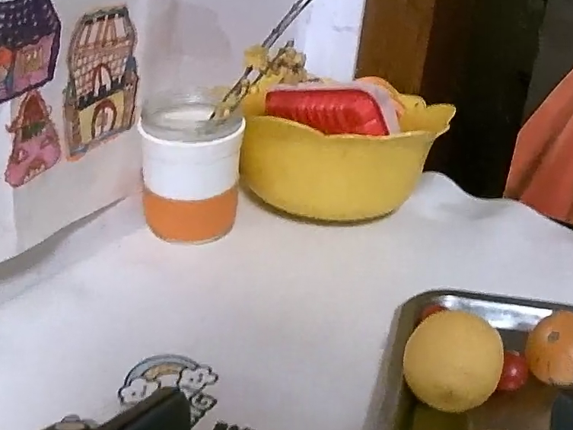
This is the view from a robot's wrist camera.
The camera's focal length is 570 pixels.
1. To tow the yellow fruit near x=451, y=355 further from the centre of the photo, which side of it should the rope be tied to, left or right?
right
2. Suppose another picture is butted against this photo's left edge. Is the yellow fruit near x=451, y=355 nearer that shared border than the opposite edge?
no
